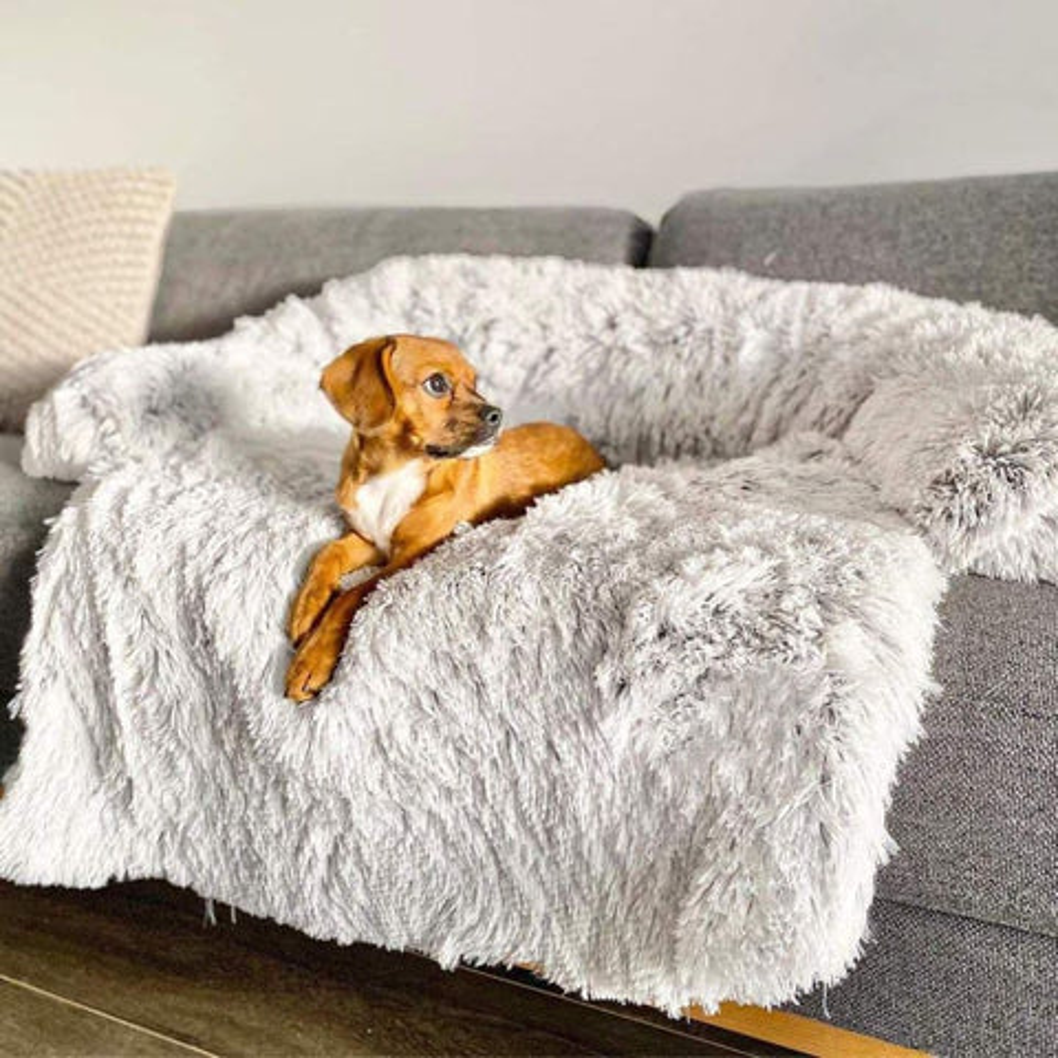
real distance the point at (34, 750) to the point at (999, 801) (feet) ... 2.8
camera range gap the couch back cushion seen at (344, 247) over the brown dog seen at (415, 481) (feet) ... 1.9
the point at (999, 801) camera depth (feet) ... 4.2
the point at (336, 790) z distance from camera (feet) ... 4.7
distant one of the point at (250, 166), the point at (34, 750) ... point at (250, 166)
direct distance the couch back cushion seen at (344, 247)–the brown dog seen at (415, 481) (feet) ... 2.2
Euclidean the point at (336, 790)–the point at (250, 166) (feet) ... 4.7
